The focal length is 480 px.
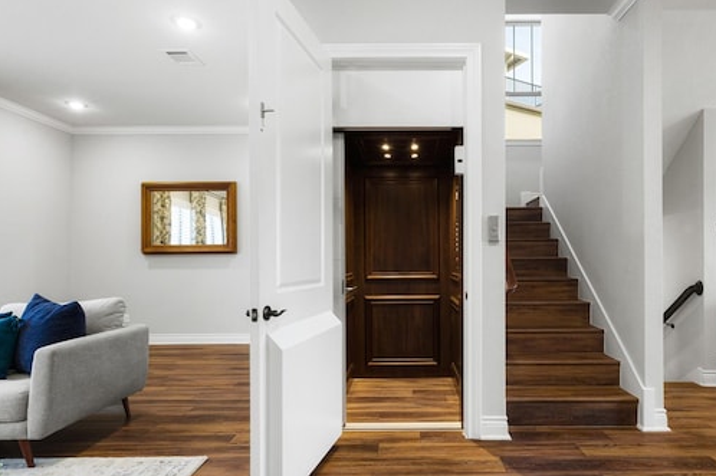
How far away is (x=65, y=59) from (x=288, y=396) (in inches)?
145

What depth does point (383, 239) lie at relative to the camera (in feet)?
14.9

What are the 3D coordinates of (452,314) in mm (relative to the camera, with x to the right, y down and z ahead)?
(861, 695, 4324)

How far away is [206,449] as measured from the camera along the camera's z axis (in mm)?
2814

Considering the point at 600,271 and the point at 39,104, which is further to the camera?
the point at 39,104

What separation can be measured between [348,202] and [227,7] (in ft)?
5.32

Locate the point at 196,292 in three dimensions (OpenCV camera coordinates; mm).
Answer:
(-1965, 675, 6022)

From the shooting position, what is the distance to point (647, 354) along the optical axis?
2918 mm

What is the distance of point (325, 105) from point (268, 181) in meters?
0.91

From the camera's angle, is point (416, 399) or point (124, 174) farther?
point (124, 174)

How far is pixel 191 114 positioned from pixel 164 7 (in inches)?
92.5

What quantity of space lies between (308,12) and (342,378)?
223 centimetres

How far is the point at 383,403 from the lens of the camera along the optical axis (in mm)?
3573

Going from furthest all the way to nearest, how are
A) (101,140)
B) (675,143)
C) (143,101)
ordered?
(101,140) → (143,101) → (675,143)

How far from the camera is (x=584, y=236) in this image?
394cm

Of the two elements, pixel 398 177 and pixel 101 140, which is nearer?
pixel 398 177

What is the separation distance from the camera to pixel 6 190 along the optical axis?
523cm

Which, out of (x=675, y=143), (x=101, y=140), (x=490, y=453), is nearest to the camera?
(x=490, y=453)

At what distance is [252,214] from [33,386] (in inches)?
64.3

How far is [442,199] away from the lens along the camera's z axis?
4.48 m

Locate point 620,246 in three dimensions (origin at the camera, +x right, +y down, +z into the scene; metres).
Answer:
(1.82, 0.06, 3.24)

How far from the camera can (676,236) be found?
4.05 metres

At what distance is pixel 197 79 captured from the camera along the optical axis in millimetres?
4617
